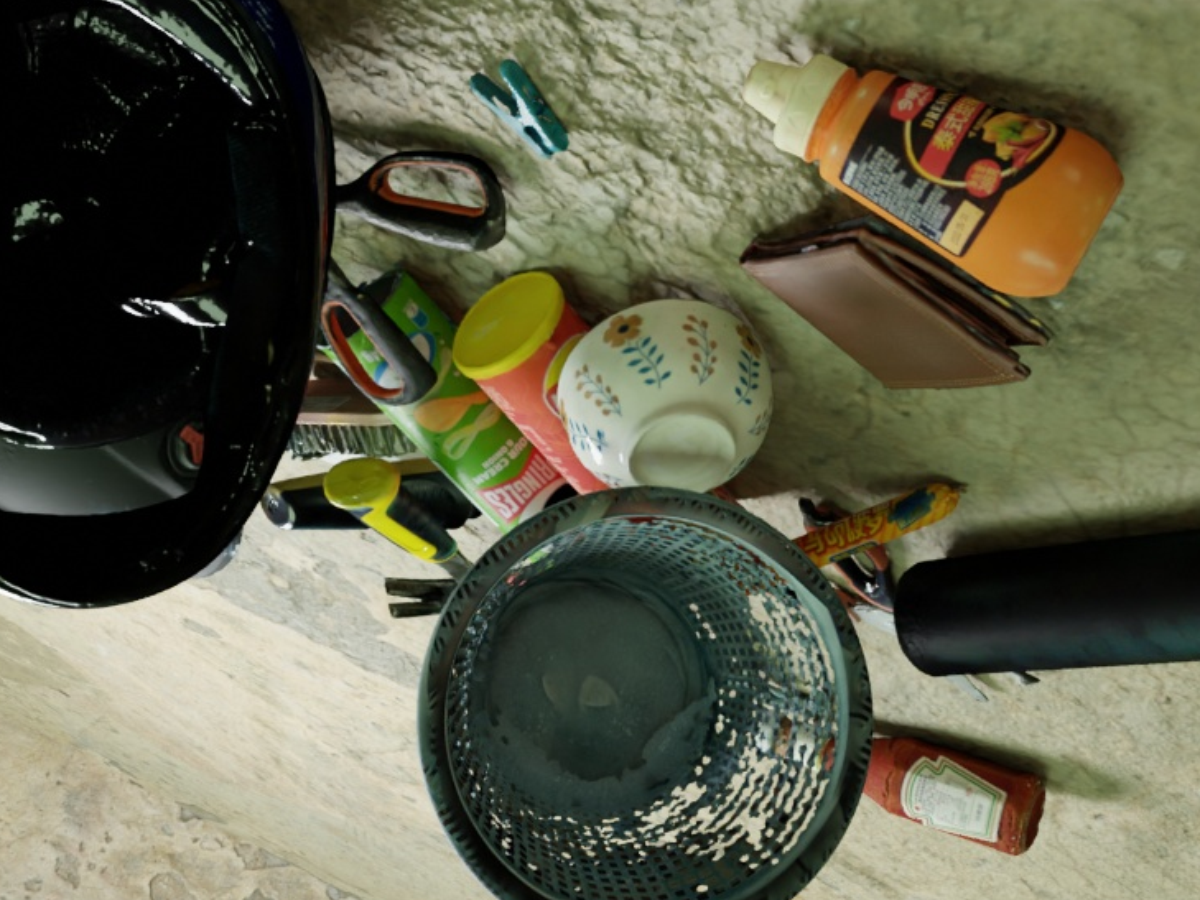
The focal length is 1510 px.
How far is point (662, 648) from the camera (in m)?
1.060
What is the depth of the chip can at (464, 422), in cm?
92.1
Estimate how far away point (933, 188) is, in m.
0.562
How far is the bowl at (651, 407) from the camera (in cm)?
78.1
